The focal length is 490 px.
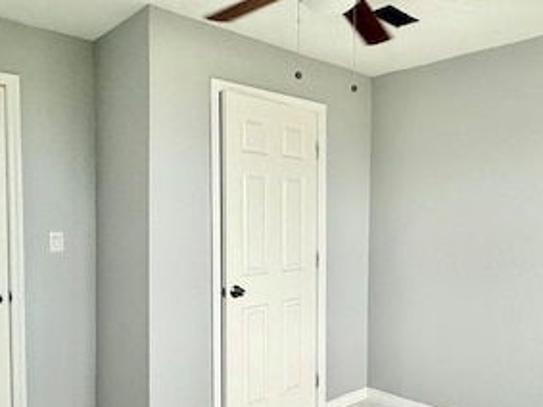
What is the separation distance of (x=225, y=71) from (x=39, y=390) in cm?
203

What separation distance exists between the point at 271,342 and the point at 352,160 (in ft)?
4.44

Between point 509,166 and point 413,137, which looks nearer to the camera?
point 509,166

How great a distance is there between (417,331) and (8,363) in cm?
233

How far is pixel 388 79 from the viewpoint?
341 centimetres

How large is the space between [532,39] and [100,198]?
2616 mm

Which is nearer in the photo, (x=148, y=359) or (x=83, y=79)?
(x=148, y=359)

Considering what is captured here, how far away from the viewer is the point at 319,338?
3200 millimetres

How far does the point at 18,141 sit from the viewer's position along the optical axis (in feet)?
9.66

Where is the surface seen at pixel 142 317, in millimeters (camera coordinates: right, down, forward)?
(-606, 584, 2642)

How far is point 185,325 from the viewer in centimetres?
268

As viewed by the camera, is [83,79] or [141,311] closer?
[141,311]

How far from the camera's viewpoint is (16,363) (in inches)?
115

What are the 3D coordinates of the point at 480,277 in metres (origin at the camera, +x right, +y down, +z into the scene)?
(1.27, 0.45, 2.75)

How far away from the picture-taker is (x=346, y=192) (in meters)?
3.39

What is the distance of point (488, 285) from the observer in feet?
8.87

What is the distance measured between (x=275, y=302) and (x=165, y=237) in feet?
2.54

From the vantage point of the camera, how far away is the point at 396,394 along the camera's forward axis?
3.25 meters

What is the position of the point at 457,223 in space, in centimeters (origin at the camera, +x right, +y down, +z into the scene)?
(118, 13, 289)

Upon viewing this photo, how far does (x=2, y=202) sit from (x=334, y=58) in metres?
2.02

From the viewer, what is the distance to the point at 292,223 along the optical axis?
3.08m
